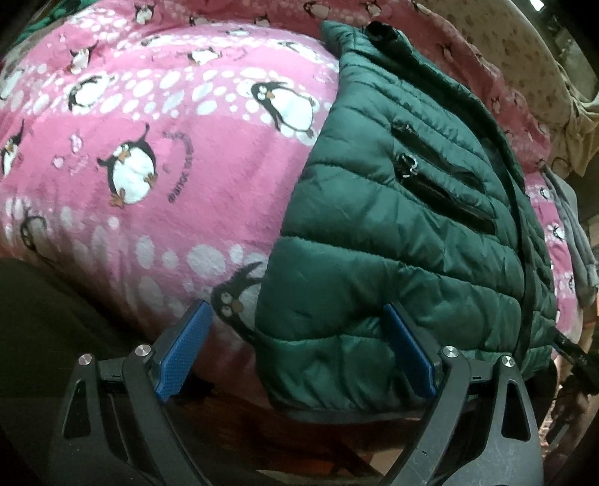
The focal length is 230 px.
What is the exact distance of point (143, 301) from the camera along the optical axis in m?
0.10

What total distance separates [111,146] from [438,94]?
34.4 cm

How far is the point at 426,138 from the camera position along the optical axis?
0.15 metres

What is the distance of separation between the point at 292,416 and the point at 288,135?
16.5cm

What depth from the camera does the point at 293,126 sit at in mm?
138

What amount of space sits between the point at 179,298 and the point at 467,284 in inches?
6.43

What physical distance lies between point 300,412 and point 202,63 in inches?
10.25

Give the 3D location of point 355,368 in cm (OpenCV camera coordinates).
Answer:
(2.8, 6.0, 9.8)

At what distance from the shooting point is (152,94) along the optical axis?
0.399 feet

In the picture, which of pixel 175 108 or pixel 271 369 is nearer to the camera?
pixel 271 369

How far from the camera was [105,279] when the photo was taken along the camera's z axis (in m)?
0.10

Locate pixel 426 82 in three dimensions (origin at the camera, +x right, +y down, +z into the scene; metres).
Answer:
(0.162, -0.203, 0.199)

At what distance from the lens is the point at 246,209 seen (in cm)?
11.6

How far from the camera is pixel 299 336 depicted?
95 millimetres

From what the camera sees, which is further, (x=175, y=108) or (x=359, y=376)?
(x=175, y=108)

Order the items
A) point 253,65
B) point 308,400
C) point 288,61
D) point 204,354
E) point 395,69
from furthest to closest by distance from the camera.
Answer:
point 395,69 > point 288,61 > point 253,65 > point 204,354 > point 308,400

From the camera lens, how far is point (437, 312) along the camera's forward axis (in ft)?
0.34

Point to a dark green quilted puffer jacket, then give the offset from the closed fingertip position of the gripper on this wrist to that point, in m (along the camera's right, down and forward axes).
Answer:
[392, 224], offset (0.048, -0.045, -0.022)

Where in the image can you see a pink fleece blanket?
(157, 157)
